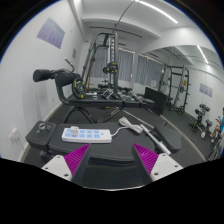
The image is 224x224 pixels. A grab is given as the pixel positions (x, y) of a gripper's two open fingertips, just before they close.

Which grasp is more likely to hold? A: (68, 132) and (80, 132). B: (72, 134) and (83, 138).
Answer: A

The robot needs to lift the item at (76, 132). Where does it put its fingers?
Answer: [[67, 131], [81, 133]]

